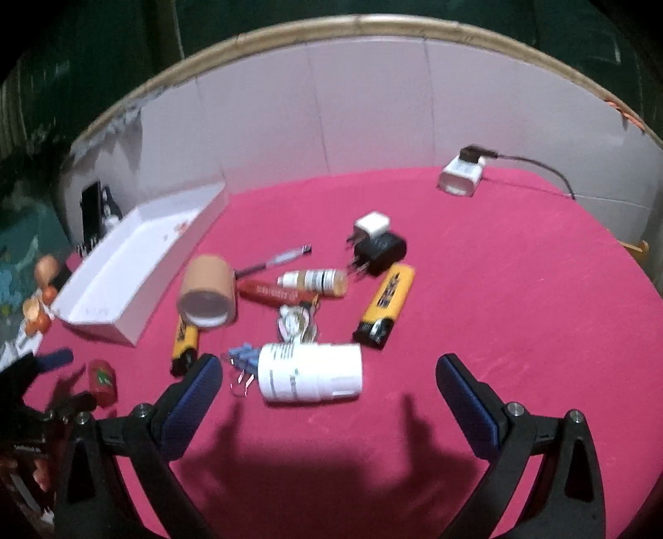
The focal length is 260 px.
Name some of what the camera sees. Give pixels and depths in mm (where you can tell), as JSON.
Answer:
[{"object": "white box", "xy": [104, 328]}, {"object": "small bottle", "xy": [315, 282], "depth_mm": 211}, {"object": "pen", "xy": [276, 261], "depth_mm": 262}, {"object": "brown tube", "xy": [207, 290], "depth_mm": 184}, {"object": "cable", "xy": [480, 152]}, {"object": "white bottle", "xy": [311, 373], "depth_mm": 137}]

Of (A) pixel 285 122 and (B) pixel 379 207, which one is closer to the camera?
(B) pixel 379 207

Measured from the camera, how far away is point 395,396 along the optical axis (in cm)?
14.7

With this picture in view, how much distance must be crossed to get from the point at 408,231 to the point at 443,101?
11.12 inches

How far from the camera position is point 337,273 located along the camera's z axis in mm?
211

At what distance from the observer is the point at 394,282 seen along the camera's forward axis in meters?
0.20

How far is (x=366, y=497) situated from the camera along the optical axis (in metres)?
0.10

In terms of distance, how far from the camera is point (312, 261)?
0.26m

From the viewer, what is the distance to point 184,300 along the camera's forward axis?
183 millimetres

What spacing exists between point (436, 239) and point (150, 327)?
325 mm

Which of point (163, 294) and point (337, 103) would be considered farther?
point (337, 103)

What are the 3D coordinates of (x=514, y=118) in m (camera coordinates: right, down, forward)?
(0.364, -0.315, 0.323)

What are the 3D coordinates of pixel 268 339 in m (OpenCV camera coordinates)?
(-0.048, 0.048, 0.196)

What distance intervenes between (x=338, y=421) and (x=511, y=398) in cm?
11.7

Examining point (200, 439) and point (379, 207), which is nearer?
point (200, 439)

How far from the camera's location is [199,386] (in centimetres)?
8.4

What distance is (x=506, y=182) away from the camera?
0.34 metres

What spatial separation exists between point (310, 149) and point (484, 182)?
303 millimetres
